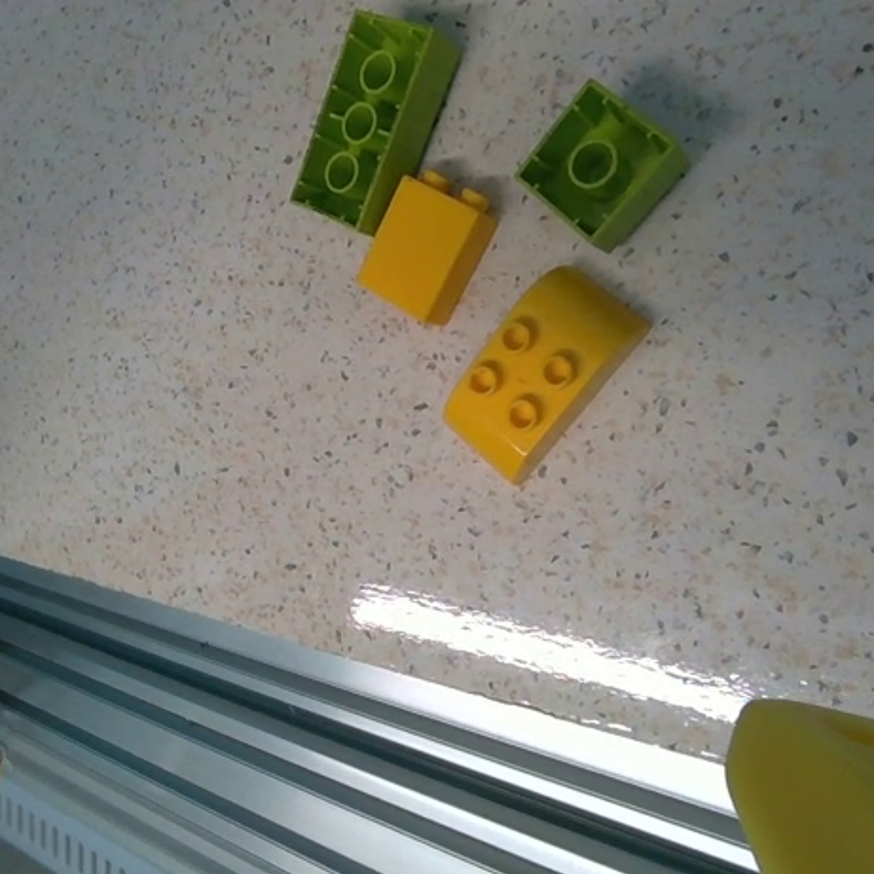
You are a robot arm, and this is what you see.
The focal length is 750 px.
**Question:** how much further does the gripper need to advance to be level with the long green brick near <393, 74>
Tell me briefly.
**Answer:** Something like 19.3 centimeters.

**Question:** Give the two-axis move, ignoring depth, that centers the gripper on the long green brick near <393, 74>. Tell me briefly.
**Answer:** Just 1.2 centimeters right and 7.9 centimeters up.

